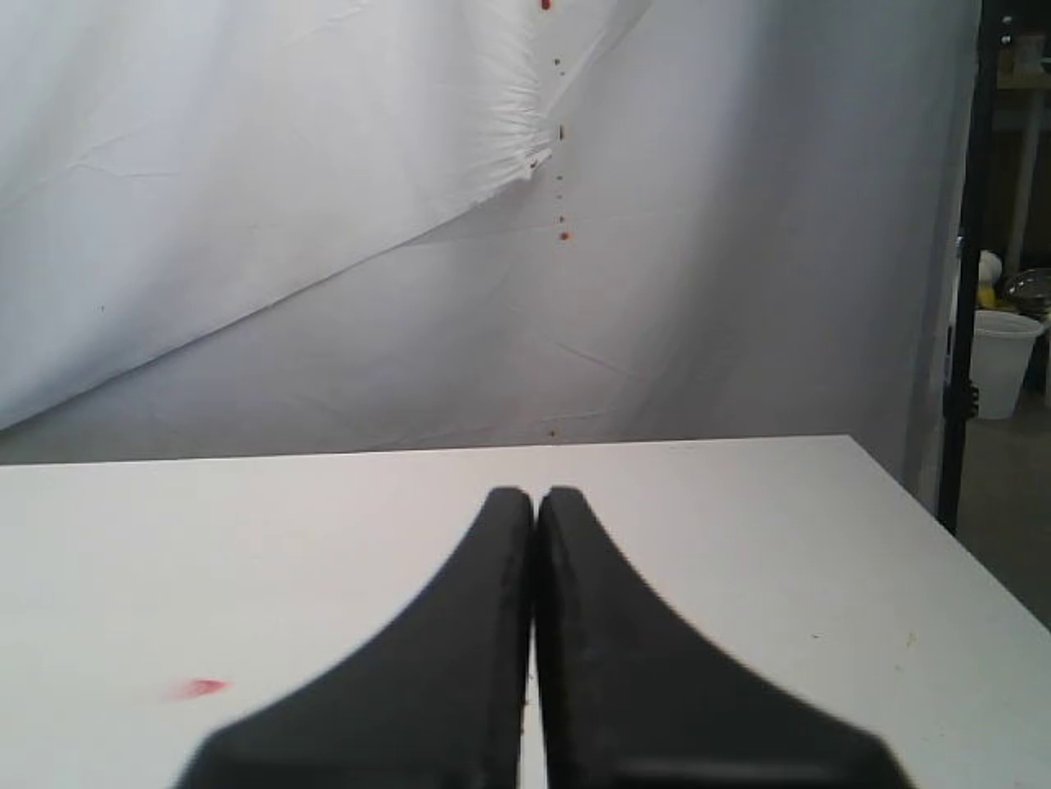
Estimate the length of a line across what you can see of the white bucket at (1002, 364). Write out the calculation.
True span ~ 33.0 cm
Edges: (999, 419), (1009, 313)
Span in the image = sqrt((1009 - 999)**2 + (419 - 313)**2) = 106 px
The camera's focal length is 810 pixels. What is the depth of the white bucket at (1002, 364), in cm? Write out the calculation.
Depth = focal length * true span / span in the image = 810 * 33.0 / 106 = 252.2 cm
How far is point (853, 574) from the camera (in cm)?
52.3
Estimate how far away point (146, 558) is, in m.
0.553
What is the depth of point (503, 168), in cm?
89.3
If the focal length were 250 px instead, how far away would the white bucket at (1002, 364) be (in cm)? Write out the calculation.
Depth = focal length * true span / span in the image = 250 * 33.0 / 106 = 77.8 cm
